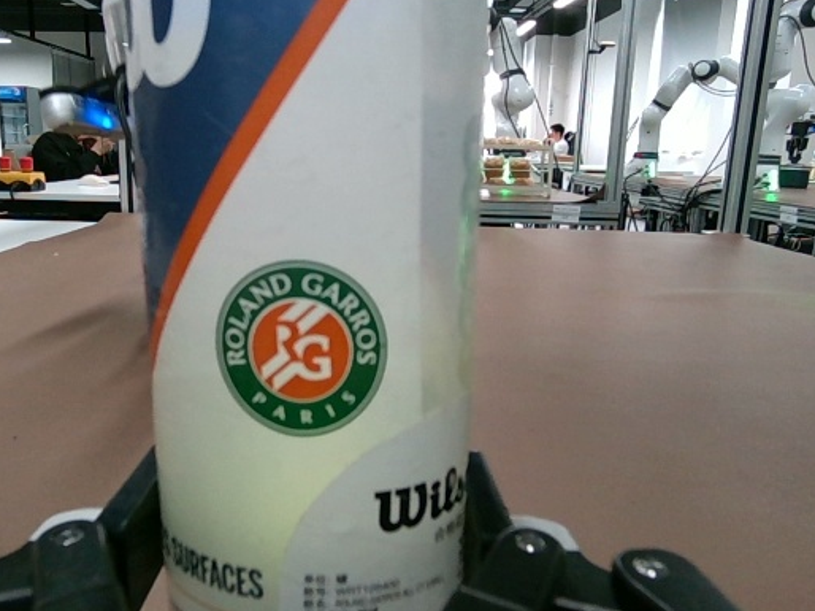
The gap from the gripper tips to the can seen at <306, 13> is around 4.9 inches.
